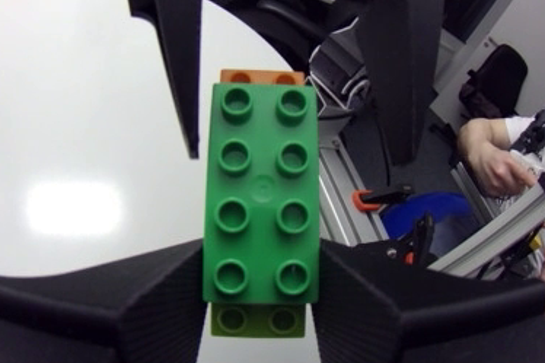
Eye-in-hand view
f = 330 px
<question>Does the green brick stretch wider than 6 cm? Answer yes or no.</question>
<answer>No.</answer>
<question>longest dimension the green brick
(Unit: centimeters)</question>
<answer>Roughly 6.4 cm.</answer>
